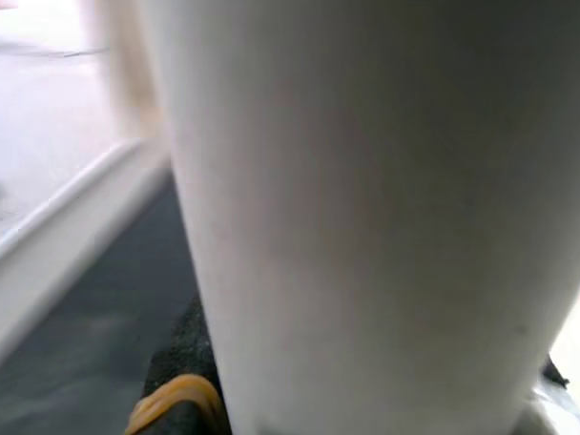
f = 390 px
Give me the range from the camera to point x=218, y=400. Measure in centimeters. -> 6.5 centimeters
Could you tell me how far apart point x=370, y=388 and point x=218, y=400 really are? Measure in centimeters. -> 2.5 centimeters
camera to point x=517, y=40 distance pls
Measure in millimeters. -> 37 millimeters
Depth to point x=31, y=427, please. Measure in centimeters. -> 19.3 centimeters
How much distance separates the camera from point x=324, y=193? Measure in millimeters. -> 46 millimeters
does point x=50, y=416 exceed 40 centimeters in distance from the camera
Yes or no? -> No
